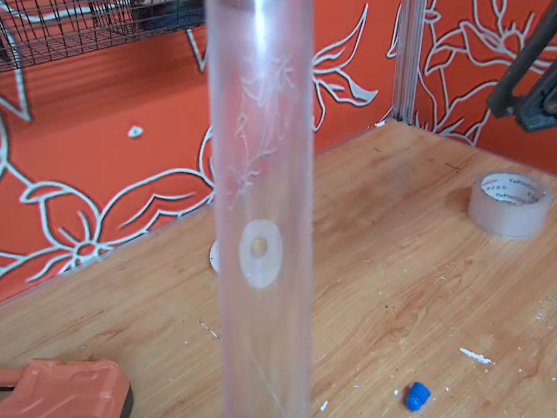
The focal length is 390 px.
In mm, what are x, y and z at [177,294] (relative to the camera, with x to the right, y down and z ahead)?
(-125, 100, 488)

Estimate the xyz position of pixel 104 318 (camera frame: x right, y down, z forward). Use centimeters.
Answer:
(-20.7, 12.3, 46.4)

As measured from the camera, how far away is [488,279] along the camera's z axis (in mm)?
465

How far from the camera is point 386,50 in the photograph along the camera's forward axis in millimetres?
837

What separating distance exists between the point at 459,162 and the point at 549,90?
480 millimetres

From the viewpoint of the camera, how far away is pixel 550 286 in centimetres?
44.9

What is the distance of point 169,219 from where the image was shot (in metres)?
0.649

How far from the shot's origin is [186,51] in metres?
0.568

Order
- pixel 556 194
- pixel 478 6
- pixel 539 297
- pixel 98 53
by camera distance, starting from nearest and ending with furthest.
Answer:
pixel 539 297
pixel 98 53
pixel 556 194
pixel 478 6

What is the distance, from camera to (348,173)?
0.692 m

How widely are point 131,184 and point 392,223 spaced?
0.386 meters

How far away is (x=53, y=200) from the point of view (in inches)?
20.67

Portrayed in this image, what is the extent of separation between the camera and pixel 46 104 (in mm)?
482

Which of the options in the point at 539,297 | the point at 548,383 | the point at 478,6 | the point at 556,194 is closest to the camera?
the point at 548,383

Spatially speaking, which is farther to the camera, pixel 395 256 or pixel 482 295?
pixel 395 256

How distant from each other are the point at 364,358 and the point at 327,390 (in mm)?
51

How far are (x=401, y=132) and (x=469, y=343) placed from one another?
49.2 centimetres

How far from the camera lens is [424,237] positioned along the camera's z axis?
1.768 ft

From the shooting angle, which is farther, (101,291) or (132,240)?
(132,240)

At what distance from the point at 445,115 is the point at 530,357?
1.915ft

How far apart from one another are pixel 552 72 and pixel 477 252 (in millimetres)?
318

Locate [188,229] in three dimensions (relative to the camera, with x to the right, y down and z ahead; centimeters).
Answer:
(-13.5, 2.9, 59.6)

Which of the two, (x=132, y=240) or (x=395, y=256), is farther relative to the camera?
(x=132, y=240)
